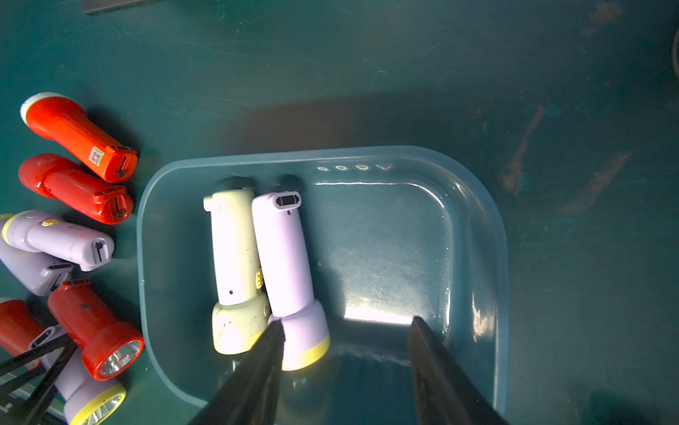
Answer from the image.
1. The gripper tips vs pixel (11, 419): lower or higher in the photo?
higher
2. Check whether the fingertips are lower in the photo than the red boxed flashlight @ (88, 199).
yes
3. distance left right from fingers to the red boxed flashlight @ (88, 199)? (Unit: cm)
25.8 centimeters to the left
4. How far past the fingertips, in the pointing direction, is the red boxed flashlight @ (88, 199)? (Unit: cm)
about 15.3 centimeters
